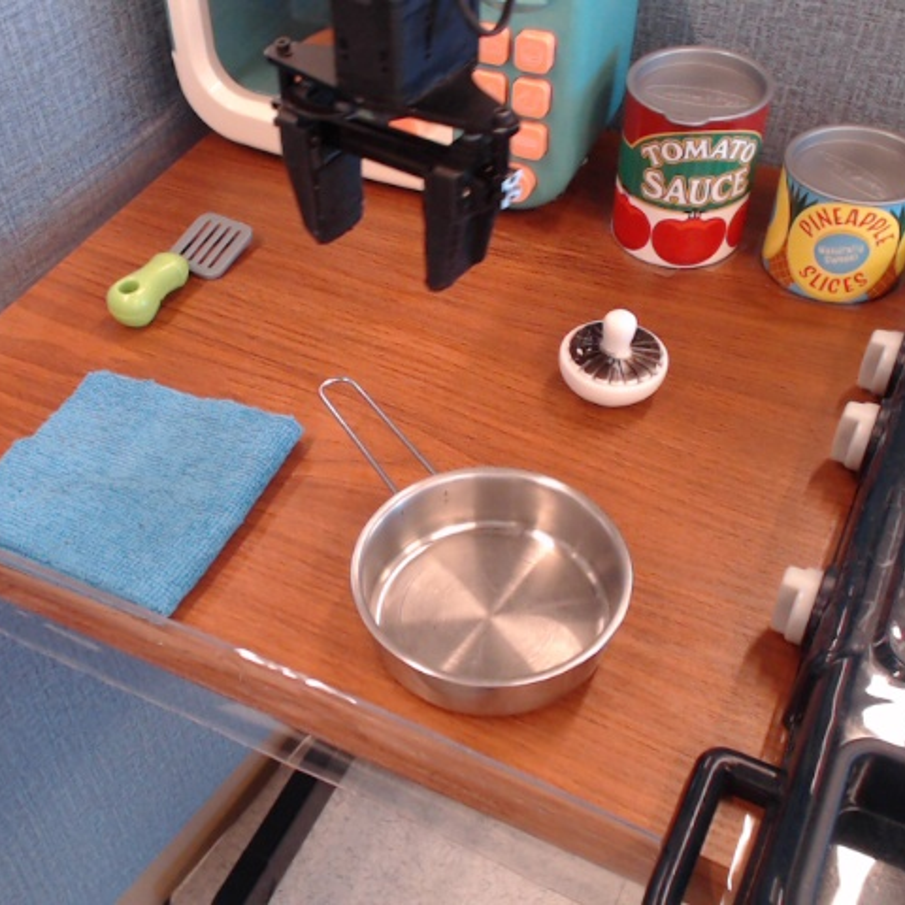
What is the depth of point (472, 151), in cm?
37.0
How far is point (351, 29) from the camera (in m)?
0.364
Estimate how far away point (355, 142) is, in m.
0.401
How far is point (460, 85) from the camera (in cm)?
38.0
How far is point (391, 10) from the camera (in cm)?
35.0
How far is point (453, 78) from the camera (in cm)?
38.4
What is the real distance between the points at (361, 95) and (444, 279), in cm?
6.8
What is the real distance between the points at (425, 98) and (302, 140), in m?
0.053
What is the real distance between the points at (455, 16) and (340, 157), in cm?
7.4
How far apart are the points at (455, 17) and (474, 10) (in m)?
0.011
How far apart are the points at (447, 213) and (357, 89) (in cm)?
5.0
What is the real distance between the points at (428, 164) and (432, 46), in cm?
3.8
